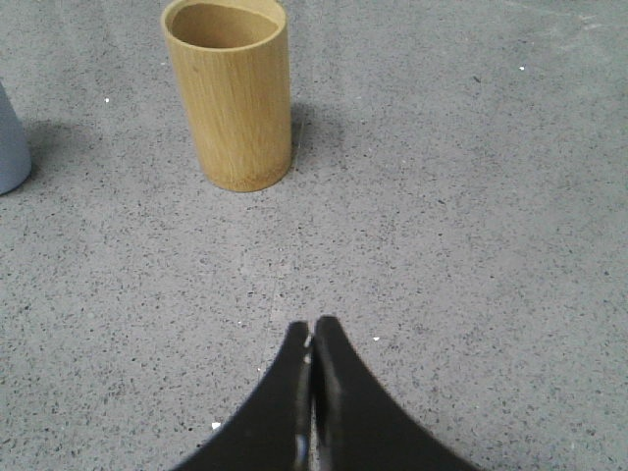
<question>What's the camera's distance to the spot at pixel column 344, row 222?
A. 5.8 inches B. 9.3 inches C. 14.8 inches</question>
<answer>C</answer>
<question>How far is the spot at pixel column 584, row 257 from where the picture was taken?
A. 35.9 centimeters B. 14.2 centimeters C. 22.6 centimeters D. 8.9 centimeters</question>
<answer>A</answer>
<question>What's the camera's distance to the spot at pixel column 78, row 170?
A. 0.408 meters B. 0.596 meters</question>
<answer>A</answer>
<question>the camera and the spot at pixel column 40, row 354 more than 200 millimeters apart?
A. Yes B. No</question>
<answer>A</answer>
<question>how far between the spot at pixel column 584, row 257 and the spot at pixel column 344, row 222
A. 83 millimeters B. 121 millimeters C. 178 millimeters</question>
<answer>C</answer>
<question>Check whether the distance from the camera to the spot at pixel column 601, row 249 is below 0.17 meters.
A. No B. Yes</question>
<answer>A</answer>
